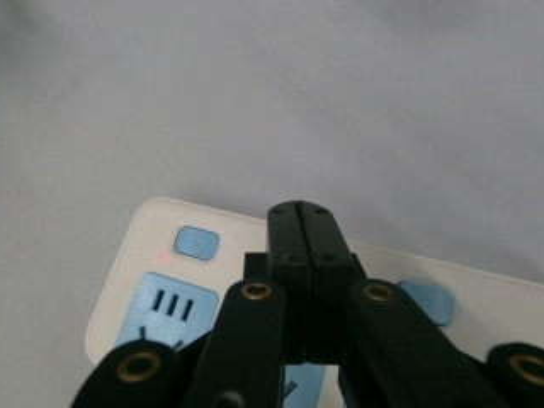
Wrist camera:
Sweeping sideways from the photo's centre, which direction gets you to the strip before you hit the edge, right or left? Answer: left
In a selfie-style mirrored version of this photo, is the strip on the left side? Answer: no
